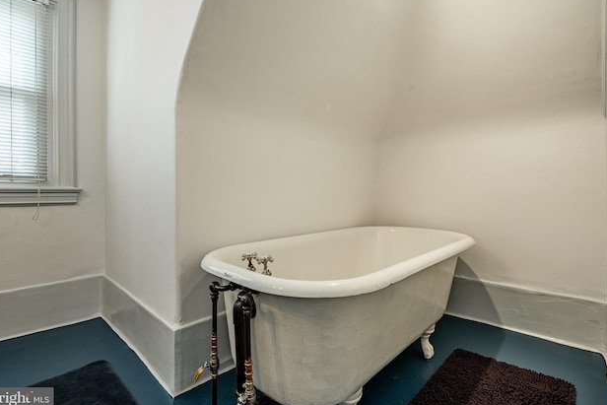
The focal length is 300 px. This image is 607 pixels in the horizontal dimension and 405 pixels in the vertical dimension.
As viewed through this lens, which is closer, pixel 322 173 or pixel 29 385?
pixel 29 385

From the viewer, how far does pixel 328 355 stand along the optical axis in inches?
36.5

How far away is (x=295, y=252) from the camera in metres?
1.57

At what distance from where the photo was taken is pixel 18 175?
170 cm

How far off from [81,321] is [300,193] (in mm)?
1606

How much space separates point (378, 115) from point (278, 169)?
109 centimetres

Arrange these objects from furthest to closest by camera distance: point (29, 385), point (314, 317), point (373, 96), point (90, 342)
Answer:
point (373, 96)
point (90, 342)
point (29, 385)
point (314, 317)

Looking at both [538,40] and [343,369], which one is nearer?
[343,369]

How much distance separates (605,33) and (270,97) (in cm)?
163

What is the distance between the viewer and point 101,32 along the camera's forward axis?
1942 mm

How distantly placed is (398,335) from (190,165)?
1110 millimetres

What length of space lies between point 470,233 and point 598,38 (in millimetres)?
1227

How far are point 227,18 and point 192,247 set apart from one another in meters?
0.96

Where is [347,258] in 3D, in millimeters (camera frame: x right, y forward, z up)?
(283, 1945, -363)

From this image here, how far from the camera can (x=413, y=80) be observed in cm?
211

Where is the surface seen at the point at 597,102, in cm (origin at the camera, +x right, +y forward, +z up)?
(161, 165, 55)

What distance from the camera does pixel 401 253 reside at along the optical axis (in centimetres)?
209

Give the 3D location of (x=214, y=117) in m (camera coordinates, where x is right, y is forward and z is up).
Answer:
(-0.41, 1.36, 0.39)

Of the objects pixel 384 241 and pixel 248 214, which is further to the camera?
pixel 384 241

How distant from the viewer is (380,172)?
2.47m

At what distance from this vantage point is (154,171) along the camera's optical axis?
1.40 m

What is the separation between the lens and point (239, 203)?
147cm

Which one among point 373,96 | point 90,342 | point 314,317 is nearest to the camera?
point 314,317
